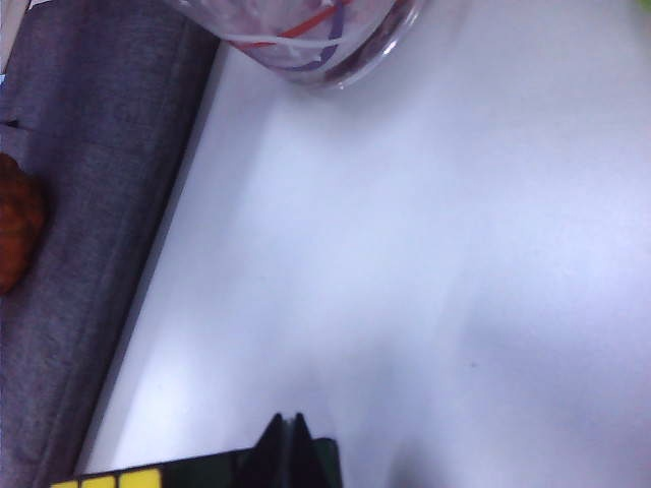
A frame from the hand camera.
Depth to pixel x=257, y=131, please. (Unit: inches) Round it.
8 inches
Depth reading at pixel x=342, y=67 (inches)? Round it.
6 inches
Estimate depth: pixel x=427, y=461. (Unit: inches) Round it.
5 inches
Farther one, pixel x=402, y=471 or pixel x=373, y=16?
pixel x=373, y=16
